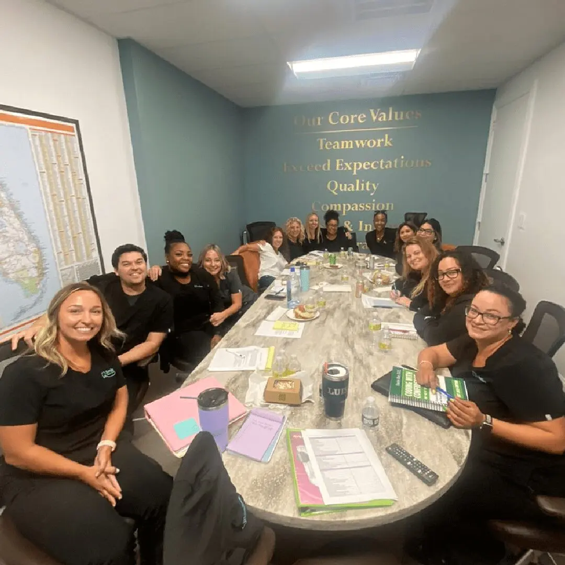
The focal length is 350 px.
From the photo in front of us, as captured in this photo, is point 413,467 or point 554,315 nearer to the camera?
point 413,467

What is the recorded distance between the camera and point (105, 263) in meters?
2.77

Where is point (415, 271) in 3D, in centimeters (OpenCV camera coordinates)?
(105, -9, 274)

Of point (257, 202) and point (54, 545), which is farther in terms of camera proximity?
point (257, 202)

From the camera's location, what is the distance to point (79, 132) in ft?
8.03

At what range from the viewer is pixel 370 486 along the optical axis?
0.97 meters

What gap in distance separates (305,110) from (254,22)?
2986 mm

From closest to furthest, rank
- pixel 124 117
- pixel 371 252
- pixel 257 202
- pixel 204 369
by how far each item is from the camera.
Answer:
pixel 204 369 < pixel 124 117 < pixel 371 252 < pixel 257 202

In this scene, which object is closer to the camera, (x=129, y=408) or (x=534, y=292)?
(x=129, y=408)

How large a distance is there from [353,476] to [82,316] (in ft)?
3.82

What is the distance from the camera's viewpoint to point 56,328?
1.37 m

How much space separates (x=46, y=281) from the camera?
87.8 inches

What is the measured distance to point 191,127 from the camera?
12.5 ft

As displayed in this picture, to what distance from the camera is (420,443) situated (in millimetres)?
1138

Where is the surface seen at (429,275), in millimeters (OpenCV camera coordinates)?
(908, -44, 2129)

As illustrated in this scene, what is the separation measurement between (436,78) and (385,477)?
4482mm

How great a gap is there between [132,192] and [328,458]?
109 inches

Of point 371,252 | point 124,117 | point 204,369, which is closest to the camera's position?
point 204,369

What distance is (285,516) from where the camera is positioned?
90 centimetres

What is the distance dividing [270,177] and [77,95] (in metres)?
3.48

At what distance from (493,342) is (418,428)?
0.51m

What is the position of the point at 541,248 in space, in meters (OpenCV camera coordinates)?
(2.40, -0.31, 3.20)

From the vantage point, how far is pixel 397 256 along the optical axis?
3.66 m
